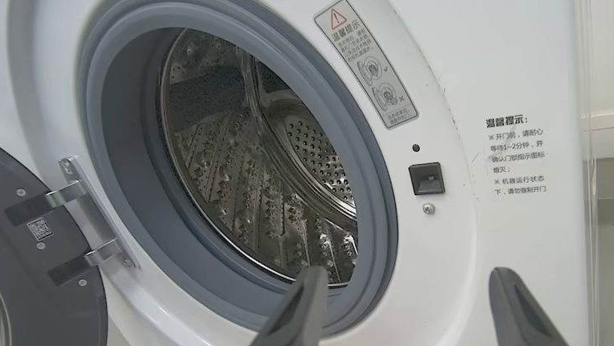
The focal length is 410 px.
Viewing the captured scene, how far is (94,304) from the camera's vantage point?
1.567 ft

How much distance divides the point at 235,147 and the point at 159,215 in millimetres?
226

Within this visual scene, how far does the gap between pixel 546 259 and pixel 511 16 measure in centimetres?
13.5

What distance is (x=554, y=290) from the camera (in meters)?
0.215

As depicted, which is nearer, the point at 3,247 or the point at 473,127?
the point at 473,127

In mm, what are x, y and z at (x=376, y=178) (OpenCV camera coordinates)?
(47, 3, 273)

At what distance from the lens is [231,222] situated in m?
0.634

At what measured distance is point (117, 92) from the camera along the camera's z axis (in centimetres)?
40.7

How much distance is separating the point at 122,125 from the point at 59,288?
0.596 feet

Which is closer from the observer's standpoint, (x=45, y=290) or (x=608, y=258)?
(x=45, y=290)

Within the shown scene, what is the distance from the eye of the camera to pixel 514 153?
7.84 inches

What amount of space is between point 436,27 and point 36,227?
42.5 cm

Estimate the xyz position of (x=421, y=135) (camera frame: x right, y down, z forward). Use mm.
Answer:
(70, -23, 244)

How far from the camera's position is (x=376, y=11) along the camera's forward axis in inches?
8.99

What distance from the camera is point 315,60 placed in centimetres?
26.7

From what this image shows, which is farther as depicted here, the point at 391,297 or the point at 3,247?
the point at 3,247

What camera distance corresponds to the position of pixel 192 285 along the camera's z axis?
0.458 m

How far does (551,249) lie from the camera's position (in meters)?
0.207

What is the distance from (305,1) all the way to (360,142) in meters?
0.089

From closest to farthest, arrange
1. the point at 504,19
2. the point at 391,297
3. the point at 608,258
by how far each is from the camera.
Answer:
the point at 504,19 → the point at 391,297 → the point at 608,258

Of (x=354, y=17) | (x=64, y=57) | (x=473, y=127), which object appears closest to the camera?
(x=473, y=127)

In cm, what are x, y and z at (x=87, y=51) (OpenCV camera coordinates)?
(-17.2, -9.6, 37.4)

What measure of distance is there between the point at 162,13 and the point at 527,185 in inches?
10.59
